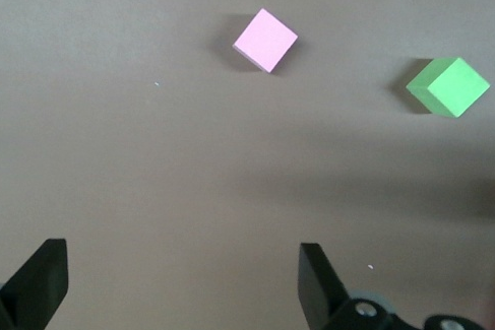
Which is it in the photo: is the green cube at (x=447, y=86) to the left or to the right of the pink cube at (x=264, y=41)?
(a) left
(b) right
b

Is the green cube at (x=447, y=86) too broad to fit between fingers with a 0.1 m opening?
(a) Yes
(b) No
b

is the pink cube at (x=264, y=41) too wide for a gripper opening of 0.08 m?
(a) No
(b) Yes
a

